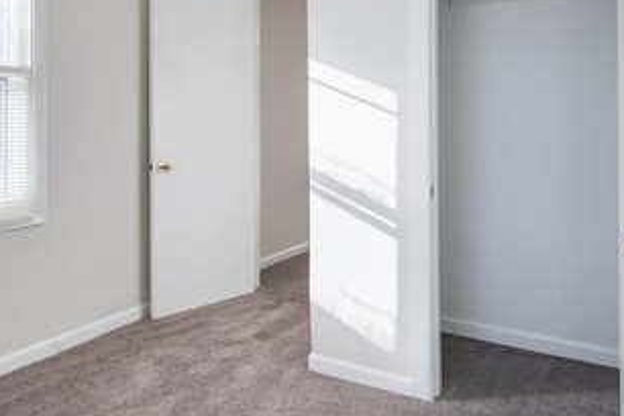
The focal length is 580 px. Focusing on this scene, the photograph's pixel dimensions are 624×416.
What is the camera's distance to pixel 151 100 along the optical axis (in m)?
3.48

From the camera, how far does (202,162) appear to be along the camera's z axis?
12.4 ft

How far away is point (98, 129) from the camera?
322 centimetres

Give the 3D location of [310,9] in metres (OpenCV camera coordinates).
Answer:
(-0.01, -0.97, 2.71)

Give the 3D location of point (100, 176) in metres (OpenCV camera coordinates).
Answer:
(-1.24, -0.19, 3.29)

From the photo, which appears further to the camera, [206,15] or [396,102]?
[206,15]

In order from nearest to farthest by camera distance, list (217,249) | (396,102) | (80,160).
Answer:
(396,102)
(80,160)
(217,249)

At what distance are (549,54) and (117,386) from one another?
2.71m

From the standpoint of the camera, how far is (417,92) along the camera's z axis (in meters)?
2.53

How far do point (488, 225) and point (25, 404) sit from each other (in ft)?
8.19

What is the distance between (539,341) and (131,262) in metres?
2.35

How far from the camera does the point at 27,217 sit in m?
2.87

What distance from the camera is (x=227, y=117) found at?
390 centimetres

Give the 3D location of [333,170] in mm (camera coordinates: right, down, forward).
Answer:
(93, -195, 2835)

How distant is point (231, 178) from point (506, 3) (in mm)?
2047

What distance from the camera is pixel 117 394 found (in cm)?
269

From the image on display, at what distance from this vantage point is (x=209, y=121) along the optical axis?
12.4ft

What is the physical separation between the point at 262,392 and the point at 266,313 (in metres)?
1.06

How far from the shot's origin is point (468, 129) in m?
3.35

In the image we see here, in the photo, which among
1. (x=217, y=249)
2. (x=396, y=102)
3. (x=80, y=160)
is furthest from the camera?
(x=217, y=249)

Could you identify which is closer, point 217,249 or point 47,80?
point 47,80

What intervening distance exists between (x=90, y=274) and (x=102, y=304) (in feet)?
0.72
